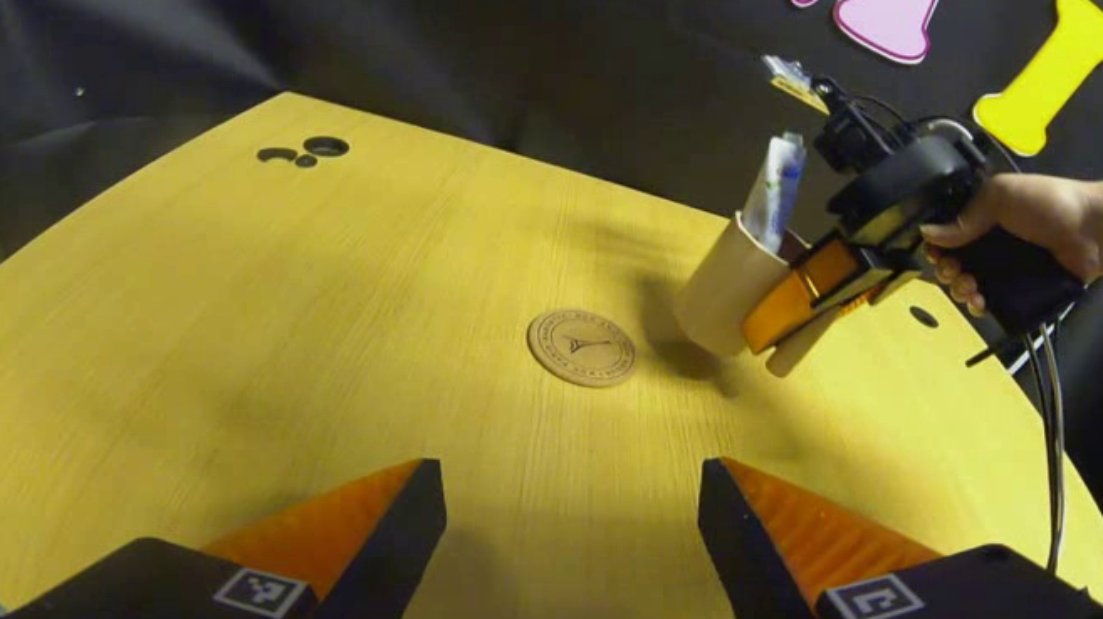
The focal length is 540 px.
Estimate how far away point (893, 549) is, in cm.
8.9
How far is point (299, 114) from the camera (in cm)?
59.7
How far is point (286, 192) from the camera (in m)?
0.462
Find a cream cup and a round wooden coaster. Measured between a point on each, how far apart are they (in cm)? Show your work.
Cream cup: pixel (719, 292), depth: about 38.6 cm
Round wooden coaster: pixel (583, 346), depth: about 41.1 cm
Offset in the image plane: about 11.2 cm
Depth offset = 41.1 - 38.6 = 2.5 cm
Total distance = sqrt(offset in the image plane^2 + depth offset^2) = sqrt(11.2^2 + 2.5^2) = 11.5 cm
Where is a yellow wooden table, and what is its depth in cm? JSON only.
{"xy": [264, 373], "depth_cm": 28.6}
